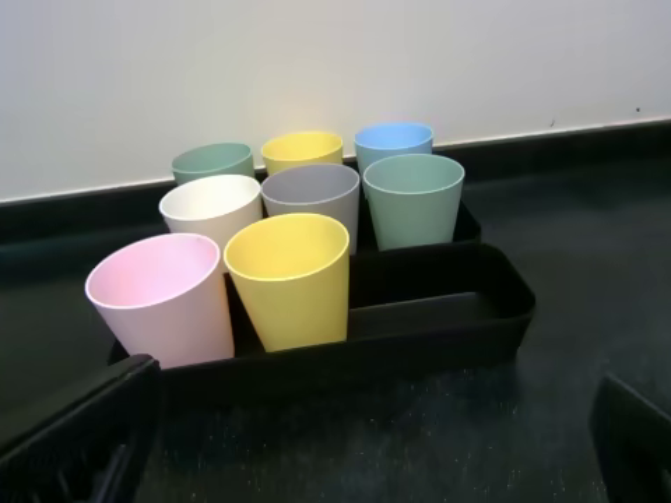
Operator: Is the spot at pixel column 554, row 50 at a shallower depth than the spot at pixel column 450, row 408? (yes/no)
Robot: No.
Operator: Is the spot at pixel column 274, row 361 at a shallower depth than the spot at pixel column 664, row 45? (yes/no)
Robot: Yes.
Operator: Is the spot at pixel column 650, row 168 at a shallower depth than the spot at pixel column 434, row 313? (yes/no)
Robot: No.
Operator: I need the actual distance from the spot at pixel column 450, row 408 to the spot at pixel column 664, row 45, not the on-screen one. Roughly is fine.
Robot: 453 mm.
